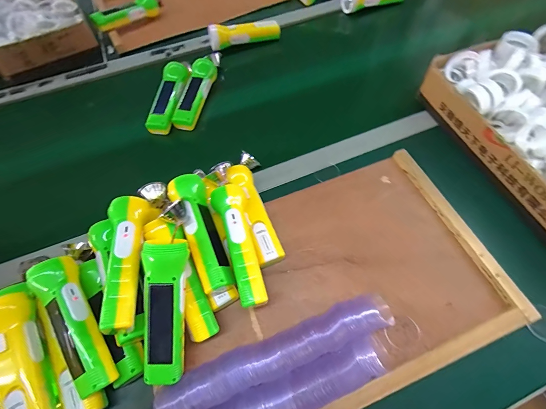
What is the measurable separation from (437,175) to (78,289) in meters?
0.689

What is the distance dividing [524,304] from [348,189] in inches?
10.79

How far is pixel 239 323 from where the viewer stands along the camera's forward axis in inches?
15.35

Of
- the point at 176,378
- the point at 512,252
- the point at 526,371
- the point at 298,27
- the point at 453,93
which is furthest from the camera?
the point at 298,27

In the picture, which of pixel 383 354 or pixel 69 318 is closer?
pixel 69 318

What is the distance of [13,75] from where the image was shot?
0.622 meters

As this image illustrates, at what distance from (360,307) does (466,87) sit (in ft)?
1.266

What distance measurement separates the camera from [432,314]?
381 millimetres

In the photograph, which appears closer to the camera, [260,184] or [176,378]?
[176,378]

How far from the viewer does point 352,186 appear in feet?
1.585

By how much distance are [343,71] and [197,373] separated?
72.2 cm

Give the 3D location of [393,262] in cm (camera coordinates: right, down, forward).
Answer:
(17.8, 8.6, 42.3)

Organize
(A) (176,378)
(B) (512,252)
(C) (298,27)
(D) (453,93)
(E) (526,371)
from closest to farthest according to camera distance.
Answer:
1. (A) (176,378)
2. (E) (526,371)
3. (D) (453,93)
4. (B) (512,252)
5. (C) (298,27)

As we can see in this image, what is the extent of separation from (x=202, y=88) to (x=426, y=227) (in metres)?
0.491

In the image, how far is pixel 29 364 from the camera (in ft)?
1.040

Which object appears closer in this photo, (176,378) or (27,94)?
(176,378)

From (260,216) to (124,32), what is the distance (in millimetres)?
616

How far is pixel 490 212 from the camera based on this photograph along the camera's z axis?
596 mm

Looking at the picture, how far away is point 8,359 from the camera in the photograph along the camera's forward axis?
1.024 feet

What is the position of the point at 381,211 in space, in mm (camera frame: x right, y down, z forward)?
(175, 12, 463)

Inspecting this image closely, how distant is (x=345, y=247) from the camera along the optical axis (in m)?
0.435

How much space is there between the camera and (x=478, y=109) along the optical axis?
0.446 meters

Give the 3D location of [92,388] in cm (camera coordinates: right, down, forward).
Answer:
(-19.4, 19.8, 30.7)
